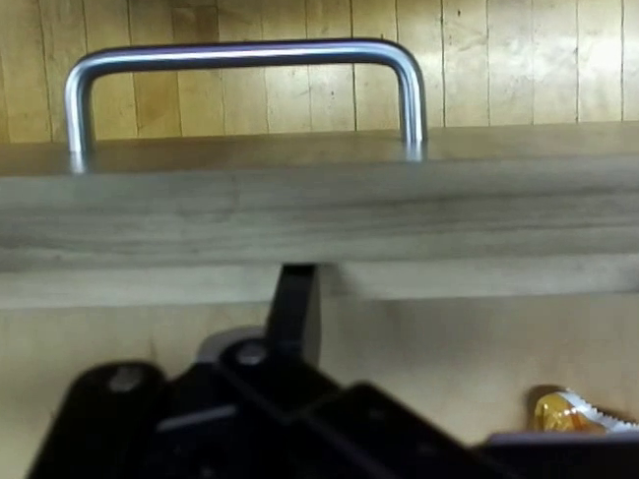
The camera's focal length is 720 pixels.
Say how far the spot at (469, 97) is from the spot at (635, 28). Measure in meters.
0.229 metres
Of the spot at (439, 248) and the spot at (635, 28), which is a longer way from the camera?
the spot at (635, 28)
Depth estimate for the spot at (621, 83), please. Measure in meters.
0.893 metres
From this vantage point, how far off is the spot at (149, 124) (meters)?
0.968 metres
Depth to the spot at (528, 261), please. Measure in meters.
0.148 metres
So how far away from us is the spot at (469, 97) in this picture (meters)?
0.917 metres
